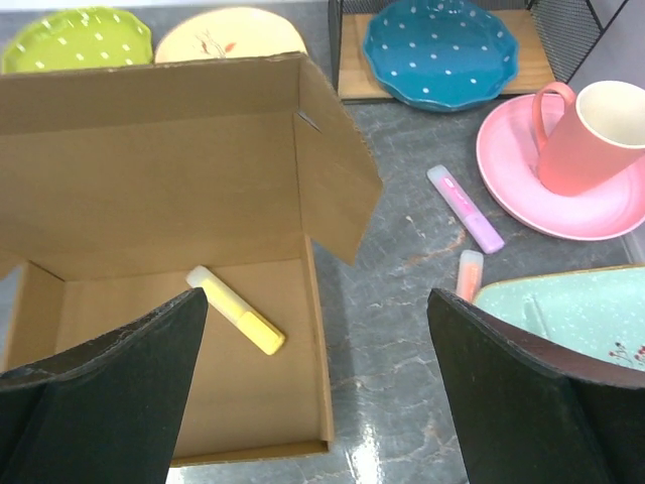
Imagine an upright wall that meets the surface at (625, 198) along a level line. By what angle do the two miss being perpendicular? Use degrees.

23

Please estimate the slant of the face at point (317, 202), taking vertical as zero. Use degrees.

1

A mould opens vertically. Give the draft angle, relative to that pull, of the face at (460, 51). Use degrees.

90

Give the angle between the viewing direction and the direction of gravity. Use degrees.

24

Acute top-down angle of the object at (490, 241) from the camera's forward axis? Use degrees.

28

